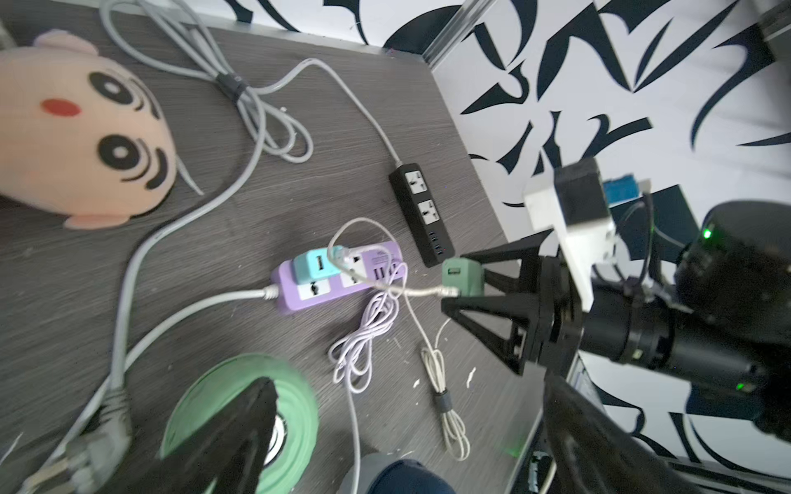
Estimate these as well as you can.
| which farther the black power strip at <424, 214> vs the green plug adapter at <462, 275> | the black power strip |
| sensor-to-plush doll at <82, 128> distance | 6.8 in |
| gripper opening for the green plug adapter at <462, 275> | 1.2 in |
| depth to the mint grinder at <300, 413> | 7.0 in |
